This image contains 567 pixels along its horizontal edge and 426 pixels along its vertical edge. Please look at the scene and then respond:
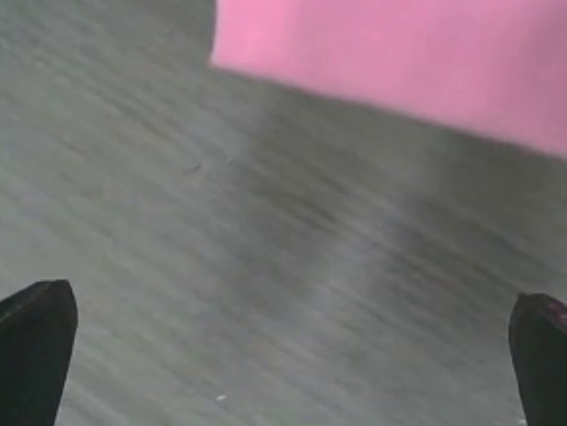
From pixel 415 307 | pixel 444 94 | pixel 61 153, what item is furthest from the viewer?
pixel 61 153

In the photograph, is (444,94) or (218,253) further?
(218,253)

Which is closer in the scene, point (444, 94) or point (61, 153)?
point (444, 94)

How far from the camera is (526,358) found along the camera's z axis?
138mm

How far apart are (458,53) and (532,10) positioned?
0.064ft

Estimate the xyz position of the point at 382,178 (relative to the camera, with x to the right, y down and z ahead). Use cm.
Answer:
(2.8, -1.0, 21.9)

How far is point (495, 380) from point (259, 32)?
0.388 feet

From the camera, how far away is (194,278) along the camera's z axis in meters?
0.24

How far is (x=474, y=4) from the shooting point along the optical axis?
179 mm

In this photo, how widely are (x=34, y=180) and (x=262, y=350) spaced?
92 millimetres

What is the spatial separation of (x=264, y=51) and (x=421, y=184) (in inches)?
2.25

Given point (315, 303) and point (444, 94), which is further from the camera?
point (315, 303)

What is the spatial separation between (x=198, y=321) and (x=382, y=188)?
0.07m

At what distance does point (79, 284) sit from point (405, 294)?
0.11 metres

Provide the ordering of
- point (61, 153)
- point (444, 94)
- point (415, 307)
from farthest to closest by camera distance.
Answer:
1. point (61, 153)
2. point (415, 307)
3. point (444, 94)

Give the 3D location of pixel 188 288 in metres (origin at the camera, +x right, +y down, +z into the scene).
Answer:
(-0.029, 0.024, 0.240)

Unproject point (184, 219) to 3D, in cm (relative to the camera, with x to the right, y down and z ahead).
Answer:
(-3.0, 0.2, 23.7)

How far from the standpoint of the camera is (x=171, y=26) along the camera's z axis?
0.23 metres

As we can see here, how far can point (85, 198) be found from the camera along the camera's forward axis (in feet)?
0.81

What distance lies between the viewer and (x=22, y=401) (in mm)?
125

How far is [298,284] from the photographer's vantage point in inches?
9.08

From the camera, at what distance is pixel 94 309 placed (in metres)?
0.25

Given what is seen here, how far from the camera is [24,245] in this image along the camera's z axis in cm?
25.4
